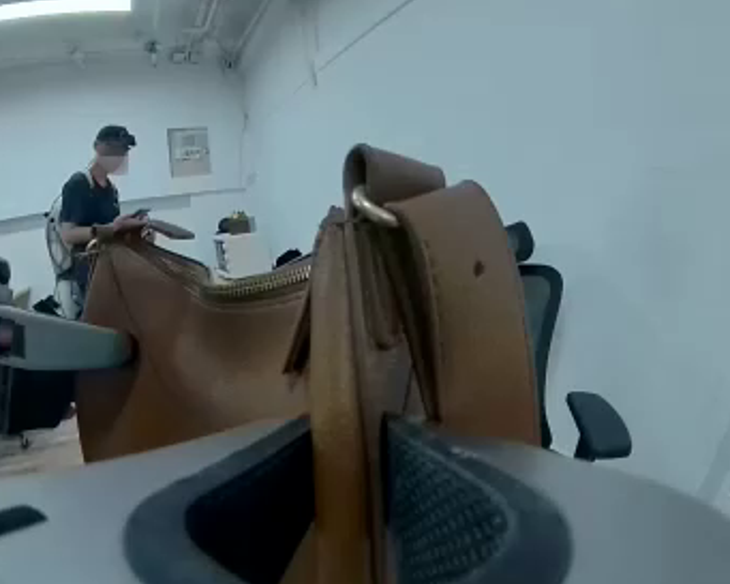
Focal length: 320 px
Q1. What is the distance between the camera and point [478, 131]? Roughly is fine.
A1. approx. 118 centimetres

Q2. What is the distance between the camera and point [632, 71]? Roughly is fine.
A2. approx. 68 centimetres

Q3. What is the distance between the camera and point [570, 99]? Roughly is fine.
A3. approx. 86 centimetres

